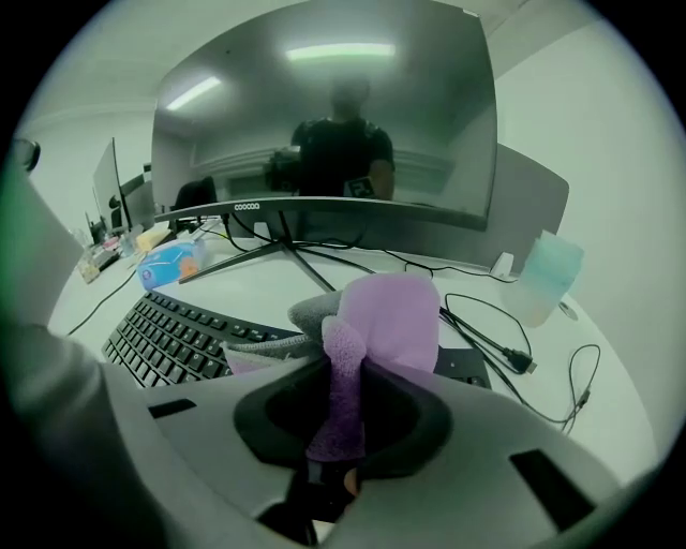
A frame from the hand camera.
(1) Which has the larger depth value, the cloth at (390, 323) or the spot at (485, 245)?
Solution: the spot at (485, 245)
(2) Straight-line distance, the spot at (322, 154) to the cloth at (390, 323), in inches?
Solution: about 7.4 inches
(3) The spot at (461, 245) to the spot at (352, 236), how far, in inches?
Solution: about 8.9 inches
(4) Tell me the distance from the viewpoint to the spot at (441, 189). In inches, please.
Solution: about 6.3 inches
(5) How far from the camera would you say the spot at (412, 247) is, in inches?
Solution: about 12.5 inches
